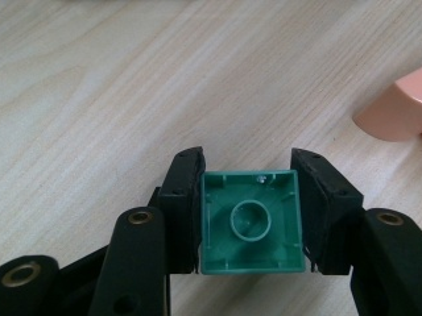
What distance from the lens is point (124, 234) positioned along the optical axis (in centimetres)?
6.6

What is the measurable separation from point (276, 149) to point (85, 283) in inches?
3.29

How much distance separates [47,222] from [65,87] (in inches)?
2.36

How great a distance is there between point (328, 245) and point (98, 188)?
3.52 inches

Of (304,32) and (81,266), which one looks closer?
(81,266)

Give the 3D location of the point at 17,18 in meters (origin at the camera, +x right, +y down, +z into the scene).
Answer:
(-0.094, -0.068, 0.143)

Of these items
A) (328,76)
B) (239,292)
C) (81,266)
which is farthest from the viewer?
(328,76)

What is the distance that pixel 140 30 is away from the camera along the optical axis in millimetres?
137

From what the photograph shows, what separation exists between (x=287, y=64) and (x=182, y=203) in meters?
0.089

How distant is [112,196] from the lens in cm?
11.8

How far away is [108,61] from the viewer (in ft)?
0.440

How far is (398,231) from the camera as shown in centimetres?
6.2

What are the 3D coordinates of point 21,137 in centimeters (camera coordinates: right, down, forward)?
(-8.2, -0.9, 12.6)

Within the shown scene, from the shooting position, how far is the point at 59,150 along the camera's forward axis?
0.124 metres

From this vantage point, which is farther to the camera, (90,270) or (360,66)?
(360,66)

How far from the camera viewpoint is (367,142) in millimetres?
118

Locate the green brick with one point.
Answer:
(250, 222)

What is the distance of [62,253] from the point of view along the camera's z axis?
0.371 ft
